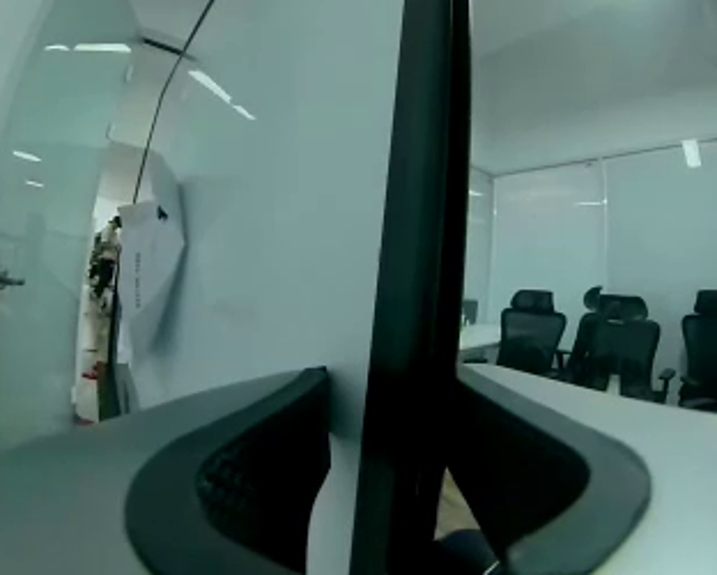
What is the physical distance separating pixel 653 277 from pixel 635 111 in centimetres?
133.4

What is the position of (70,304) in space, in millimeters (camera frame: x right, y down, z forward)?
(-1422, 152, 1486)

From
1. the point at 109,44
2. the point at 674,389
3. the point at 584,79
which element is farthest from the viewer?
the point at 584,79

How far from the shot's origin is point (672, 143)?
1888 mm

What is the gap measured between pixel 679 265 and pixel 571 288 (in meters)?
0.864

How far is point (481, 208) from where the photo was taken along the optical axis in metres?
3.110

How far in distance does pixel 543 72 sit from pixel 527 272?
75.42 inches

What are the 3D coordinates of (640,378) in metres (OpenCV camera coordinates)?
(1.597, 0.606, 1.698)

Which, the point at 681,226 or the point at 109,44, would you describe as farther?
the point at 681,226

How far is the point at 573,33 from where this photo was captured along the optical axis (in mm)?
2260

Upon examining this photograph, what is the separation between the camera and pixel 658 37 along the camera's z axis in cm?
173.0

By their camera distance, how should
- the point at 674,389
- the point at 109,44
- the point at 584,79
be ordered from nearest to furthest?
1. the point at 109,44
2. the point at 674,389
3. the point at 584,79

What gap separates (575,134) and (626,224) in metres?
0.891

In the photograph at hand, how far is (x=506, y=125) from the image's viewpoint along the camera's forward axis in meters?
2.954

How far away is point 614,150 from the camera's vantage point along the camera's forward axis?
7.297 ft

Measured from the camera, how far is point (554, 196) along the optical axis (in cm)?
271.3

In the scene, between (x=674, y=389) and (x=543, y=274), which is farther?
(x=543, y=274)

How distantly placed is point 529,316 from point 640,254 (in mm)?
1021

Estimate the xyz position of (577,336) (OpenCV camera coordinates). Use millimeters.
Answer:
(1488, 395, 2176)

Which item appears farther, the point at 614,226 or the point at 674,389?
the point at 614,226

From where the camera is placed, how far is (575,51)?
90.97 inches

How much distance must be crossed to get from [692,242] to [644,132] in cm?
93.6

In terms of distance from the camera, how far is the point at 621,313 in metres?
1.835
